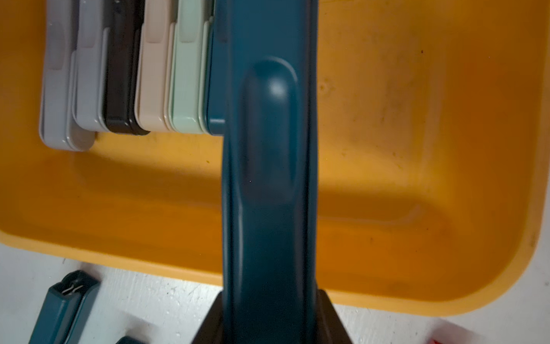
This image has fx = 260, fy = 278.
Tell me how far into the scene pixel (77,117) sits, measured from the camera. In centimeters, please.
21
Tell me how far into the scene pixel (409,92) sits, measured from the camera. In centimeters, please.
20
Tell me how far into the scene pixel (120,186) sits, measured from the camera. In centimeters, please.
24
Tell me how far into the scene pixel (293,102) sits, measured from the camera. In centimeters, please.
7
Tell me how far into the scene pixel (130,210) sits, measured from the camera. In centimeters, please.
22
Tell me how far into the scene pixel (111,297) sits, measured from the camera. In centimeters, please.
25
